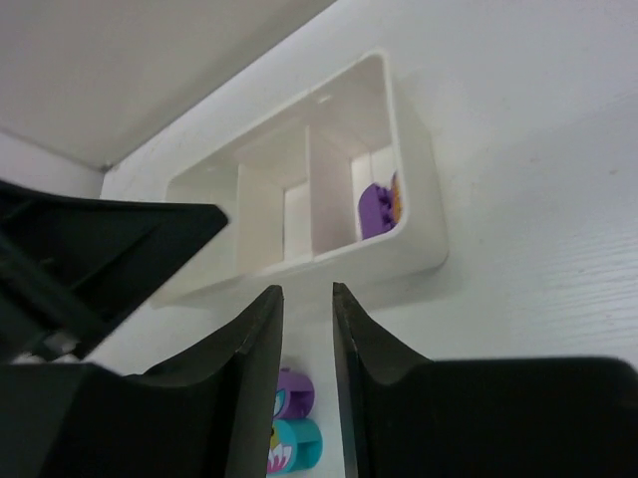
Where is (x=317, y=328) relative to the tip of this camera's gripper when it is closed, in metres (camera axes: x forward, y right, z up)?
(0.201, 0.002, -0.057)

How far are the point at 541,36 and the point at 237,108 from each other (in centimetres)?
38.6

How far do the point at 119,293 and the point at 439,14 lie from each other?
0.364m

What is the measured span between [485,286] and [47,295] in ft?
0.818

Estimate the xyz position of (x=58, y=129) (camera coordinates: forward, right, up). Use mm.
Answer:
(736, -497, 212)

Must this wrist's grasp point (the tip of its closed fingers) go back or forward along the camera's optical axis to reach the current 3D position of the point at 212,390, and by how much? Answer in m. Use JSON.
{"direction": "back", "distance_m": 0.088}

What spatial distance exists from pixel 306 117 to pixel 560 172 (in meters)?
0.191

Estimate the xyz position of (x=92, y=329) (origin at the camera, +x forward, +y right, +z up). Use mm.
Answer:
(160, -94, -36)

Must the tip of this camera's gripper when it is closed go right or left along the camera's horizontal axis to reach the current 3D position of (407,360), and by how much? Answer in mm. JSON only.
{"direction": "right", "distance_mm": 22}

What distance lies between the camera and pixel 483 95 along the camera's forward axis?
0.311 m

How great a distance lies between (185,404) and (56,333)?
0.460 feet

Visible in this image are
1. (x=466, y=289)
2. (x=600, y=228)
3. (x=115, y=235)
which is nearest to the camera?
(x=115, y=235)

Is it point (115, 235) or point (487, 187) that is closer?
point (115, 235)

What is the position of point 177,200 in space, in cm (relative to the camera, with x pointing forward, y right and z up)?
(41.1, -15.0, 4.3)

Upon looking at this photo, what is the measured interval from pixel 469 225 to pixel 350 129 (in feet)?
0.421

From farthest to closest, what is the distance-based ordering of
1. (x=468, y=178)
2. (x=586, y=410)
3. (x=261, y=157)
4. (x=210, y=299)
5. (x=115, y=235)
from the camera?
(x=261, y=157) > (x=210, y=299) > (x=468, y=178) > (x=115, y=235) > (x=586, y=410)

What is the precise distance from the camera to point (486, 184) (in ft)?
0.948

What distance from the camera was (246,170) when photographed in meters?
0.381

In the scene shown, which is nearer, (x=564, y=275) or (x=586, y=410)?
(x=586, y=410)

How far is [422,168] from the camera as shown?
10.72 inches

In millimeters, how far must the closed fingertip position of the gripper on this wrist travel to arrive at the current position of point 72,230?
112

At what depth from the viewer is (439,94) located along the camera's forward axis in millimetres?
339

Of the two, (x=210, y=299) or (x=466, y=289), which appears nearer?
(x=466, y=289)

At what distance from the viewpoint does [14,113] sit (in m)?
0.690

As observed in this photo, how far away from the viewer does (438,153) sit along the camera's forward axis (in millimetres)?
323

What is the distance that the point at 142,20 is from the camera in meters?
0.517

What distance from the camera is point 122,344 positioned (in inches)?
22.46
